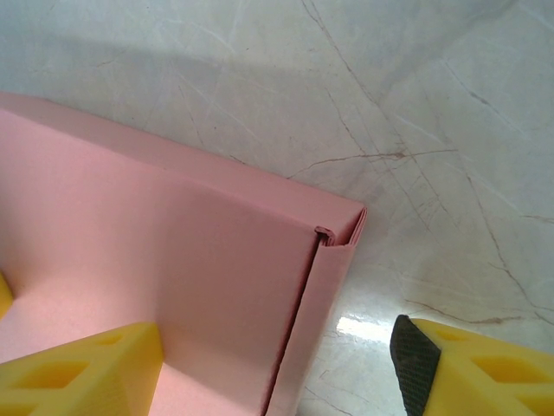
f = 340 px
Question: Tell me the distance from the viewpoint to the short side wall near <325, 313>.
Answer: Approx. 7.7 centimeters

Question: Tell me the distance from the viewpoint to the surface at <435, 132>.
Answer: Approx. 9.2 centimeters

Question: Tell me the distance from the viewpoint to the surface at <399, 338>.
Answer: Approx. 8.8 centimeters

